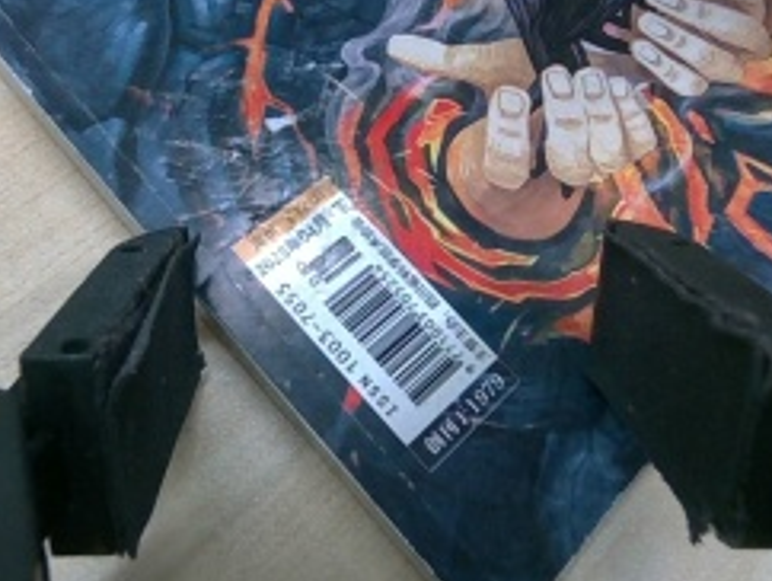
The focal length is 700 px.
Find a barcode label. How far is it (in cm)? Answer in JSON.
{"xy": [429, 375], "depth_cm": 10.1}
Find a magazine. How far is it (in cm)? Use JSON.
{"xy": [390, 55], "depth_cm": 12.6}
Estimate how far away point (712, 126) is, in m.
0.127
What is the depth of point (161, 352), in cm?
7.7
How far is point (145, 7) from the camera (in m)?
0.125
